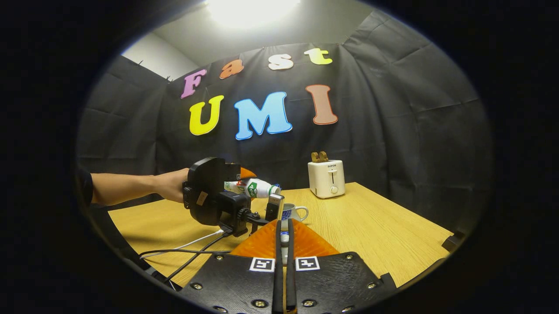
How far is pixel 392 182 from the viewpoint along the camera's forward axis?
54.3 cm

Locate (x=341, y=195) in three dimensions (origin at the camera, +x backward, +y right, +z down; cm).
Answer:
(-52.9, 25.5, 16.5)

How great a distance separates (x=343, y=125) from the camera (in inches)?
29.76

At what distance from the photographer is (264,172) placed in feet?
2.689

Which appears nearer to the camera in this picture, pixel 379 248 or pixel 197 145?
pixel 379 248

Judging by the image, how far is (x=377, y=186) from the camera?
0.625m

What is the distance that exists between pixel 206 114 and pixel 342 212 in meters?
1.013

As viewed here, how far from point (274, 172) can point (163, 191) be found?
0.657 metres

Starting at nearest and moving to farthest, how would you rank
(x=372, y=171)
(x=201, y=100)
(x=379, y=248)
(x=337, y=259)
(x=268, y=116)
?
(x=337, y=259), (x=379, y=248), (x=372, y=171), (x=268, y=116), (x=201, y=100)

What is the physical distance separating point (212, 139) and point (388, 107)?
1.100 m

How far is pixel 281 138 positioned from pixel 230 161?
35.0 cm

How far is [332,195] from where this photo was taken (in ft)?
1.691

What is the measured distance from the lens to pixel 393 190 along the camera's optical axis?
52.5 centimetres

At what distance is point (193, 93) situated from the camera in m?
0.906

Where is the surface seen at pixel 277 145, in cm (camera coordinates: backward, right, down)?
(-79.5, -1.9, -9.5)

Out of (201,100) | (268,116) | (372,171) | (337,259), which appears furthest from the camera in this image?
(201,100)

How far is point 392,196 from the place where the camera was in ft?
1.728

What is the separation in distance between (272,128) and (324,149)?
0.331m

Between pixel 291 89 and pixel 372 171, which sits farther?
pixel 291 89

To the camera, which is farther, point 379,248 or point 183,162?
point 183,162

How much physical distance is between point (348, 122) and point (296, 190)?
1.835ft

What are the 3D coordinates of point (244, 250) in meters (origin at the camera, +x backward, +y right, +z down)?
(-0.079, -0.026, 0.074)

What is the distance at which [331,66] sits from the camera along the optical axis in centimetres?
77.4
